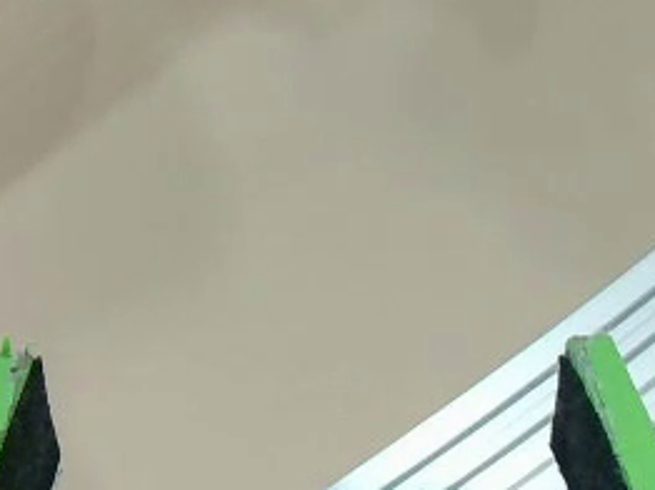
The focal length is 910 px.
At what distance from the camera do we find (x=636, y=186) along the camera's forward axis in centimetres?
50.6

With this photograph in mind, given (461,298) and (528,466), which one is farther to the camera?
(528,466)

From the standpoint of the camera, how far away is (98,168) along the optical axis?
48.6 centimetres

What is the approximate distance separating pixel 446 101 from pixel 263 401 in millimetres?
195

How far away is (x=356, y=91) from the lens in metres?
0.491

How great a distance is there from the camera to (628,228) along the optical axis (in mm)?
508

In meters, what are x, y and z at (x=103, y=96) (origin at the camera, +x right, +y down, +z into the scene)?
(-0.123, -0.080, 0.483)

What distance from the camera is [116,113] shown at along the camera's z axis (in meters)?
0.485

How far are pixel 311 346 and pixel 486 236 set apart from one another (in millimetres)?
115

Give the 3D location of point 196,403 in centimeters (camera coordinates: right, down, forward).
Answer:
(-7.3, 9.0, 50.1)

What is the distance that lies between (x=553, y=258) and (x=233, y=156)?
18.9cm

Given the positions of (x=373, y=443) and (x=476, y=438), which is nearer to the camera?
(x=373, y=443)

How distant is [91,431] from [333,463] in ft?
0.454

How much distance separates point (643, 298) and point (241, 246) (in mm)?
330

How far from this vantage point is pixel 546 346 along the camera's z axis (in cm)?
64.8

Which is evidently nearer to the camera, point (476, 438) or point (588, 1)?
point (588, 1)

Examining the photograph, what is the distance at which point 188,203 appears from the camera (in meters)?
0.491

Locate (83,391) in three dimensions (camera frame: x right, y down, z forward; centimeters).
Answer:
(-13.6, 8.5, 49.7)

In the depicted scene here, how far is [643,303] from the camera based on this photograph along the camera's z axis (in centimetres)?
65.7

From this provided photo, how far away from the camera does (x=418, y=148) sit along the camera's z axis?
496 mm

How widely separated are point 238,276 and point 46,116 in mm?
139
